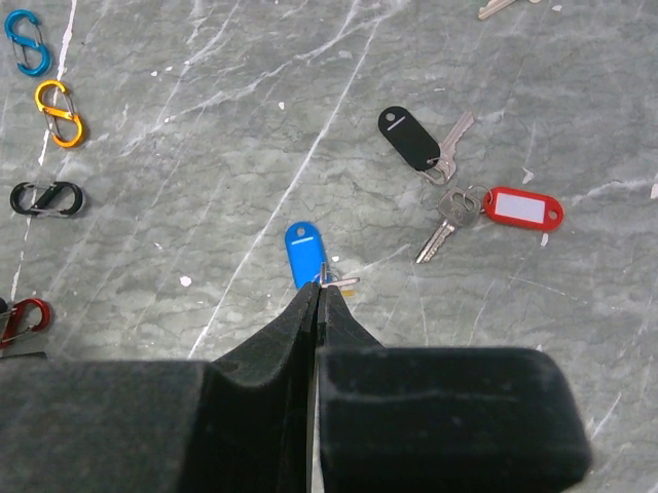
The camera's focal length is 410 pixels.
The spot at (x=465, y=25) — depth (inches)? Roughly 10.4 inches.
Report the depth value at the spot at (x=544, y=36). (in inches) It's roughly 10.3 inches from the lens.
Please report how much more distance separates the camera from the spot at (x=25, y=73) than from the spot at (x=611, y=386). (in inches) Something like 1.7 inches.
Estimate, in the real 3D scene, the distance from the spot at (x=288, y=469) to the spot at (x=611, y=386). (in inches) About 9.5 inches.
